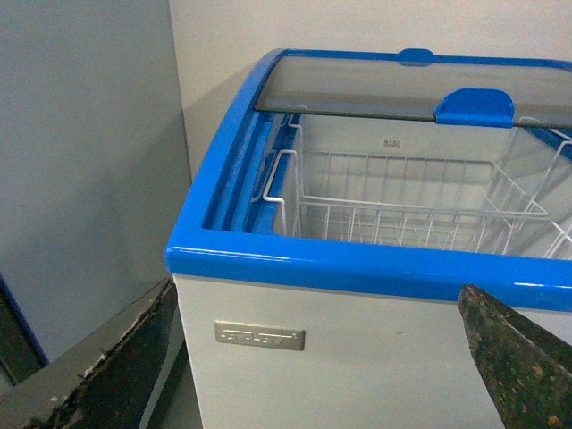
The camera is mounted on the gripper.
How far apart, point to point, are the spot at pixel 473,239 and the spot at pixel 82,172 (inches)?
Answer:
27.4 in.
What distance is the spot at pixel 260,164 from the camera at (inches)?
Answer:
14.7 in.
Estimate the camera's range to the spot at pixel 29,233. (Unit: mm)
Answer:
426 mm.
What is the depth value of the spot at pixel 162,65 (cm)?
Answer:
71.3 cm.
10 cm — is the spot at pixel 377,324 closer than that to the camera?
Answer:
No.
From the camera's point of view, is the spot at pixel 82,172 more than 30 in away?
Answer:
No.
